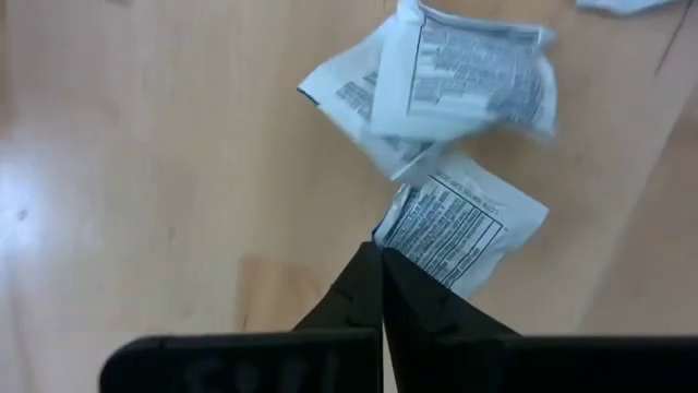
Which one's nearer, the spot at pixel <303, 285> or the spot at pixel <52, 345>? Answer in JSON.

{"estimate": "spot at pixel <303, 285>"}

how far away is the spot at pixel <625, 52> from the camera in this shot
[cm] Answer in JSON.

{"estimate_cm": 10.5}

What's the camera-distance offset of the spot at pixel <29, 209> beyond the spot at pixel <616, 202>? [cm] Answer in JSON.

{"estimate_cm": 2.1}

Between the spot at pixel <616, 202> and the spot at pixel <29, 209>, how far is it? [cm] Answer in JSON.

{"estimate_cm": 22.1}

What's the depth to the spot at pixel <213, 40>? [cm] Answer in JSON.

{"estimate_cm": 11.5}

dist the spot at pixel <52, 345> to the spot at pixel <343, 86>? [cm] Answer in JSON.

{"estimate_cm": 18.1}

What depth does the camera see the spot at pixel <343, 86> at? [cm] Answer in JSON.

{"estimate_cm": 9.5}

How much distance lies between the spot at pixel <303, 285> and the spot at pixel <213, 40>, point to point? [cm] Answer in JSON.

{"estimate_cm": 9.3}

